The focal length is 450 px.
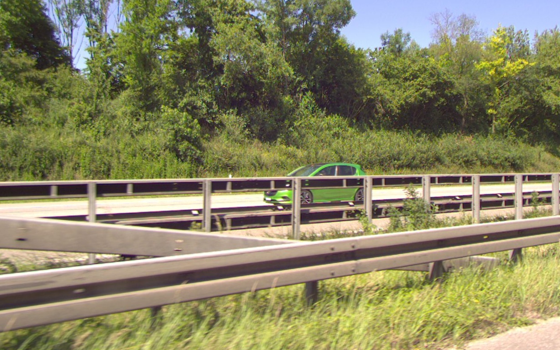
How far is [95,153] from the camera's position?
80.1ft

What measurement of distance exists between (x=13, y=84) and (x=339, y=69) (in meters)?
26.5

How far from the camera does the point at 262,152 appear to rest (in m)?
30.8

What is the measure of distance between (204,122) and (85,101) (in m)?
8.70

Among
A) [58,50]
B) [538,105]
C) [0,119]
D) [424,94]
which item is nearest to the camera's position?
[0,119]

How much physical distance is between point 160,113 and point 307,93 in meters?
12.4

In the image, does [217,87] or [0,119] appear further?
[217,87]

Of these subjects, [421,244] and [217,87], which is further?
[217,87]

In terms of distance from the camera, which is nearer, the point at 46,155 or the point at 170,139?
the point at 46,155

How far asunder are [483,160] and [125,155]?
3164 cm

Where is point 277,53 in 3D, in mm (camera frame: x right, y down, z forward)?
(-210, -8047, 30635)

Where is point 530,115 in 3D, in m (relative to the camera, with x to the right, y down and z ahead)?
(29.43, -6.73, 53.17)

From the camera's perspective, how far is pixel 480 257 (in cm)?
509

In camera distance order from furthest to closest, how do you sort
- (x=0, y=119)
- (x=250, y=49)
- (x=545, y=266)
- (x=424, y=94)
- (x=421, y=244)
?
(x=424, y=94) → (x=250, y=49) → (x=0, y=119) → (x=545, y=266) → (x=421, y=244)

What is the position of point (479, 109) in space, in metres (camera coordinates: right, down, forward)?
(22.45, -7.16, 50.71)

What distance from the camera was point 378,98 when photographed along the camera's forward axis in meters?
41.0

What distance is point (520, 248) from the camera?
5.32 meters

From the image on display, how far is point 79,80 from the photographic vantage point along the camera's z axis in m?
27.9

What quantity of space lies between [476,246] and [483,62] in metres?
48.7

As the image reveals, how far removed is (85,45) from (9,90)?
27.1 ft

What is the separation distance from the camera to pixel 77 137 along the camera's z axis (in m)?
25.1

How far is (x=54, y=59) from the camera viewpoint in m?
36.2

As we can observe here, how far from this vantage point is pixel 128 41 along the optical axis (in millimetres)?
27479
